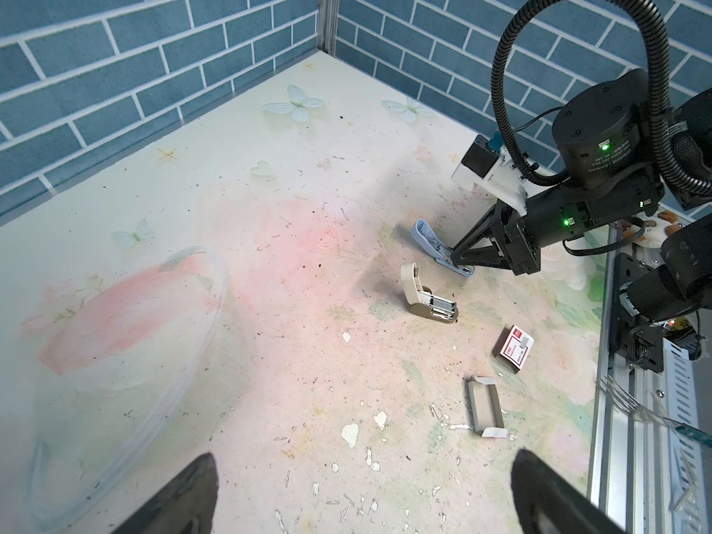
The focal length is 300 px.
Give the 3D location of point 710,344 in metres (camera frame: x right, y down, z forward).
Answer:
(0.548, 0.111, 0.443)

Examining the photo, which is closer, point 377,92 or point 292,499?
point 292,499

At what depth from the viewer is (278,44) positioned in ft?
2.155

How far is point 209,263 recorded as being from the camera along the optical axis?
378 millimetres

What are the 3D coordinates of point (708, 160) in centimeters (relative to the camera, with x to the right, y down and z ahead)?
(27.0, -7.6, 23.1)

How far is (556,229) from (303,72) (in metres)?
0.582

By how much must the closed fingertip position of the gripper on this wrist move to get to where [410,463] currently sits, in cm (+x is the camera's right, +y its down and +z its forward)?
(5.4, 12.8, 19.9)

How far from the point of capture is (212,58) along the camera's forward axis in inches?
21.29

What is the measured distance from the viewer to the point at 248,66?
61.4 cm

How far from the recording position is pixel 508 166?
326mm

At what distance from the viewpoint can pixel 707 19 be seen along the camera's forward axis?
18.10 inches

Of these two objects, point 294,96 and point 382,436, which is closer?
point 382,436

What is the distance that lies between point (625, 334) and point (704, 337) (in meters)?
0.163

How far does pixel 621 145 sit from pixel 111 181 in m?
0.571

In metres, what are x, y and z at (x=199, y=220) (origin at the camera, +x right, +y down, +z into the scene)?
(-0.208, -0.056, 0.410)

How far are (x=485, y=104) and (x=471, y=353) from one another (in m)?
0.551

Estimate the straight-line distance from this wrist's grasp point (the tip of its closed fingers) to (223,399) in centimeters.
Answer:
25.4

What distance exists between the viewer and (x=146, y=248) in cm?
37.5

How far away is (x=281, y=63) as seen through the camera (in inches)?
27.04

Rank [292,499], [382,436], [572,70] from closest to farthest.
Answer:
[292,499]
[382,436]
[572,70]

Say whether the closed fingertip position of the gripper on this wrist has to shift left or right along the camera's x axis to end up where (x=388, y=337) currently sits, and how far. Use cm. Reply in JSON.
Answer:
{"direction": "right", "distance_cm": 3.9}

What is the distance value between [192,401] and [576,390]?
449 millimetres

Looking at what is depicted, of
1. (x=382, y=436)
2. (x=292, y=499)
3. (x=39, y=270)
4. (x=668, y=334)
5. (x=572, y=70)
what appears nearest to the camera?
(x=292, y=499)

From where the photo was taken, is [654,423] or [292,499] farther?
[654,423]

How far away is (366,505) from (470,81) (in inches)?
29.12

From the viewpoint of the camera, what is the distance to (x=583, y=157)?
25.6 centimetres

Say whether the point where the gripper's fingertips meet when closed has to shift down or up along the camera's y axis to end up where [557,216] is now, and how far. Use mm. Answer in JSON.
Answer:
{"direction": "up", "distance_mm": 105}
